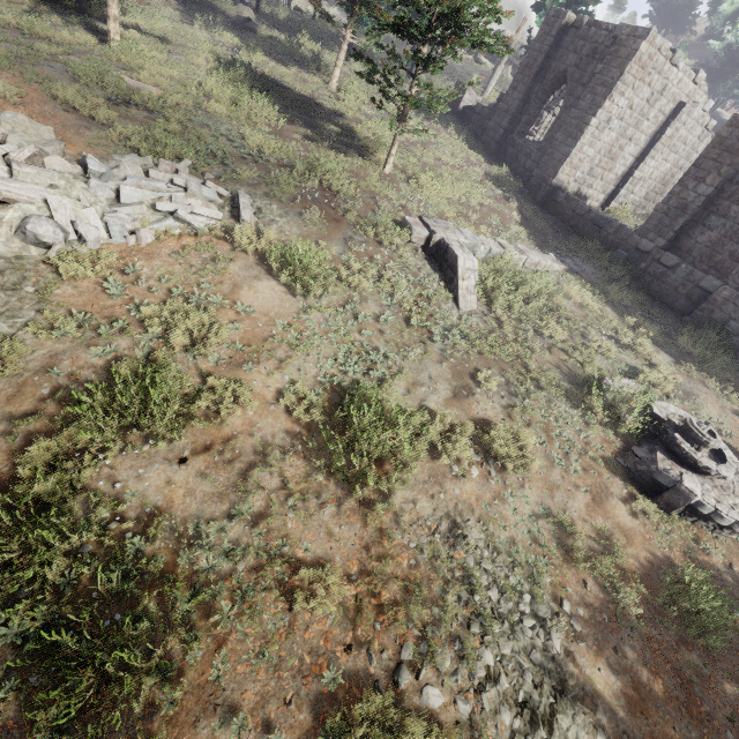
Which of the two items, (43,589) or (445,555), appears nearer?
(43,589)

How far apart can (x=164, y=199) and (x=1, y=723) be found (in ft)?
28.1

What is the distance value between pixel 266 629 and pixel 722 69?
78.7 metres

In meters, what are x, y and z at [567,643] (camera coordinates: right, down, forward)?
(2.75, 3.81, 5.13)

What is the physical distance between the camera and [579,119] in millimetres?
16609

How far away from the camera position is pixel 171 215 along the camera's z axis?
317 inches

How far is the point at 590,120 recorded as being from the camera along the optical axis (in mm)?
16141

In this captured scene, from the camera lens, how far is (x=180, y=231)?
8070 millimetres

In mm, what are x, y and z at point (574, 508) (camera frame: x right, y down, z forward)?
(3744, 2542, 6750)

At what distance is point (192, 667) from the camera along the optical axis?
3957 mm

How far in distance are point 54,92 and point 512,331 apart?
13325 mm

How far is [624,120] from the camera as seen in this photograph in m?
17.1

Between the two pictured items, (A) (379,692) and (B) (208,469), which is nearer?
(A) (379,692)

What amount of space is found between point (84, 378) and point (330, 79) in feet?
69.5

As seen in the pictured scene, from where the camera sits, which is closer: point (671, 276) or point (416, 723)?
point (416, 723)

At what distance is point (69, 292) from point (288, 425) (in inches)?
172

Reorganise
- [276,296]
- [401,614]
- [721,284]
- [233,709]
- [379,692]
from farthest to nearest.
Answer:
[721,284] → [276,296] → [401,614] → [379,692] → [233,709]

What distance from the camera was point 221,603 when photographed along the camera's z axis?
439 centimetres

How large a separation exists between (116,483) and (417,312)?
683cm

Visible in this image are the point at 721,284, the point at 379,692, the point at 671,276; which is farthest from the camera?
the point at 671,276

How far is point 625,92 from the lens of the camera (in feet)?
51.6

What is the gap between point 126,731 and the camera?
11.6 ft

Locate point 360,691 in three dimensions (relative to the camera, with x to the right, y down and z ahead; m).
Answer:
(-0.10, 3.67, 4.22)
